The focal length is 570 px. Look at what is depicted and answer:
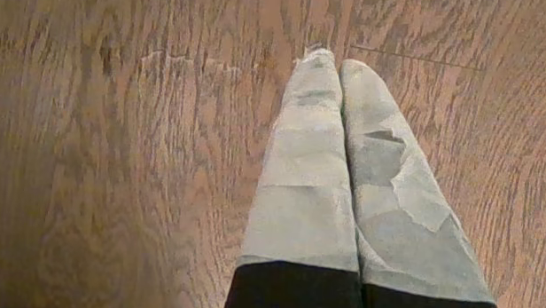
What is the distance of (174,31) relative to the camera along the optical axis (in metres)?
0.54

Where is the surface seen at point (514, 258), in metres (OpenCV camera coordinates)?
(0.253, 0.108, 0.600)

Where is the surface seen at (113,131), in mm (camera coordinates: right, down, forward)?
(-156, -23, 560)

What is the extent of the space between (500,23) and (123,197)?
407 mm

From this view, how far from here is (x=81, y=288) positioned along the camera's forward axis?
1.957 feet

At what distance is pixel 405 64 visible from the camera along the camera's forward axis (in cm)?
54.5

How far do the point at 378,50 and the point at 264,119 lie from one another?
0.422 ft

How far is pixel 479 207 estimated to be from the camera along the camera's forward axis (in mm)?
584

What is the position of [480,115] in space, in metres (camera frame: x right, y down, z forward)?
(0.206, -0.038, 0.559)

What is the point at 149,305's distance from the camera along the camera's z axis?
600 millimetres

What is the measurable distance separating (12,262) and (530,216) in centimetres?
53.2

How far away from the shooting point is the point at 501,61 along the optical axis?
0.55 meters

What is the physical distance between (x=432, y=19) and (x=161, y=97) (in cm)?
27.2

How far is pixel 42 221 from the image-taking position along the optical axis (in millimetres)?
580

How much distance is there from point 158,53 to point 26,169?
6.92 inches

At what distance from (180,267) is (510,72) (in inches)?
15.10

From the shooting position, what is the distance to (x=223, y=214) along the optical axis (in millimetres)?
579

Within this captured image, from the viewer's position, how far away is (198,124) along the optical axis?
0.56 m
